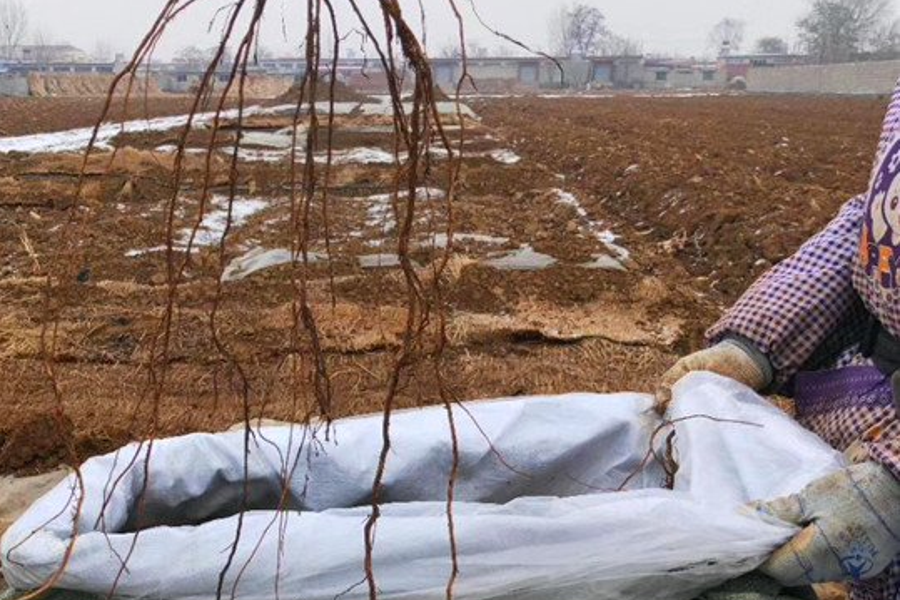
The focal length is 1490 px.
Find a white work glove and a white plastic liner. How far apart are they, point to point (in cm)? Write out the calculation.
White work glove: at (717, 363), depth ≈ 142.2 cm
White plastic liner: at (508, 515), depth ≈ 118.7 cm
Difference in the image plane ≈ 26.8 cm
Depth difference = 142.2 - 118.7 = 23.5 cm
Straight-line distance = sqrt(difference in the image plane^2 + depth difference^2) = sqrt(26.8^2 + 23.5^2) = 35.6 cm
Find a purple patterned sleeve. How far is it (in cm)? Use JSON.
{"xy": [803, 300], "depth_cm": 139.6}
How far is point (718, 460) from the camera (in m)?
1.288
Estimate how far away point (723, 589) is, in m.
1.186
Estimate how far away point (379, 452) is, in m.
1.413
